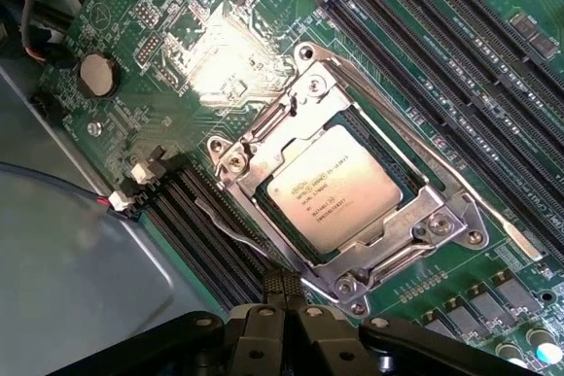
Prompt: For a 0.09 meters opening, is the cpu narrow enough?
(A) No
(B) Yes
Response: (B)

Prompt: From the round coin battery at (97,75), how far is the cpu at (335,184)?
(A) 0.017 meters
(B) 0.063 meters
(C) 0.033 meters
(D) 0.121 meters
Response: (D)

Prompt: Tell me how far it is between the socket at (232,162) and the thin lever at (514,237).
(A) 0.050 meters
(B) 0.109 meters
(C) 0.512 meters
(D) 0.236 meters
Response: (B)

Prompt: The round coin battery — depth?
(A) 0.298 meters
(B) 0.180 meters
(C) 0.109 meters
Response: (B)

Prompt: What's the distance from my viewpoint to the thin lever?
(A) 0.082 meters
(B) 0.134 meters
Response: (B)

